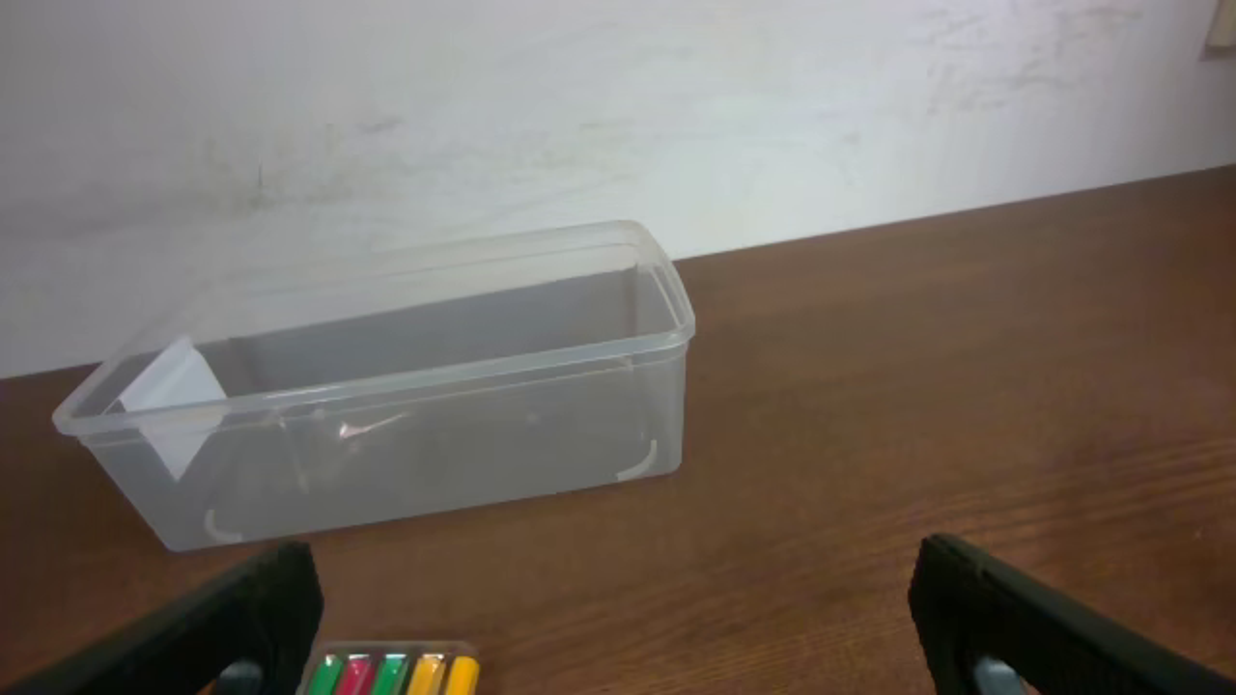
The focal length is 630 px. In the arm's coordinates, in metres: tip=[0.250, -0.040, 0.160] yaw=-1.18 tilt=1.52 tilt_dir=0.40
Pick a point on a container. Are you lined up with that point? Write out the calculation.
Container: at (431, 379)
Where the gripper would land, going straight down: below the picture
Error right in the picture ≈ -0.096 m
Error up in the picture ≈ 0.187 m
Picture right, in the arm's axes = (cos(yaw), sin(yaw)) = (cos(-1.18), sin(-1.18)) = (0.381, -0.925)
Picture up, in the arm's axes = (-sin(yaw), cos(yaw)) = (0.925, 0.381)
Move = error right × picture right + error up × picture up = -0.096 × (0.381, -0.925) + 0.187 × (0.925, 0.381) = (0.136, 0.160) m
Goal = tip + move = (0.250, -0.040) + (0.136, 0.160) = (0.386, 0.120) m
Distance to move = √(0.136² + 0.160²) = 0.210 m
Lined up (within 0.02 m)? 0.210 ≥ 0.02, so no
